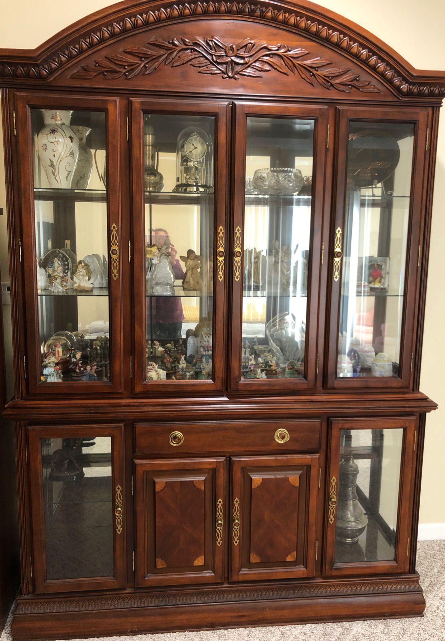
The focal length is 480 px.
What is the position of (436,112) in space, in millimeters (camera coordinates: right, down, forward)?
(814, -791, 1812)

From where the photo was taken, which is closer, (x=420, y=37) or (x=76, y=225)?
(x=76, y=225)

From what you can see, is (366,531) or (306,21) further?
(366,531)

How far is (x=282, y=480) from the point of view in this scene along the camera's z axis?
190cm

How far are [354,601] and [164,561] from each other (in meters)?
0.81

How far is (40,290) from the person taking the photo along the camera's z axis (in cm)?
178

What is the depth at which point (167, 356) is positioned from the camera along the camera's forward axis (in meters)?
1.87

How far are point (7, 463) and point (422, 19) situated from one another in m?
2.80

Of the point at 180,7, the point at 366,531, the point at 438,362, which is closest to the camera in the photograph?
the point at 180,7

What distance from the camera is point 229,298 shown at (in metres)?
1.81

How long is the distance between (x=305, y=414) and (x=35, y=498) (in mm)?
1089

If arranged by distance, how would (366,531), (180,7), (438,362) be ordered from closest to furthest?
(180,7)
(366,531)
(438,362)

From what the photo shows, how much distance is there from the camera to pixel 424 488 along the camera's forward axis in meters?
2.55

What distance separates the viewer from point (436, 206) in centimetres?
238

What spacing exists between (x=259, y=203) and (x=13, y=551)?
1832 mm

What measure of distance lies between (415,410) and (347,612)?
0.89 metres

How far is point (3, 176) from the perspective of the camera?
2.14m

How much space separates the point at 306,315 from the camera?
1870 millimetres

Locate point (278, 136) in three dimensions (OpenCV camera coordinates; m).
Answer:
(0.21, -0.69, 1.79)

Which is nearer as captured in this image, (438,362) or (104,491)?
(104,491)

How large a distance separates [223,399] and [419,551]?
1474mm

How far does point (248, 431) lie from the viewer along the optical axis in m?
1.86

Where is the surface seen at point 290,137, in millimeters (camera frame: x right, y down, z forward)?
(258, -694, 1802)
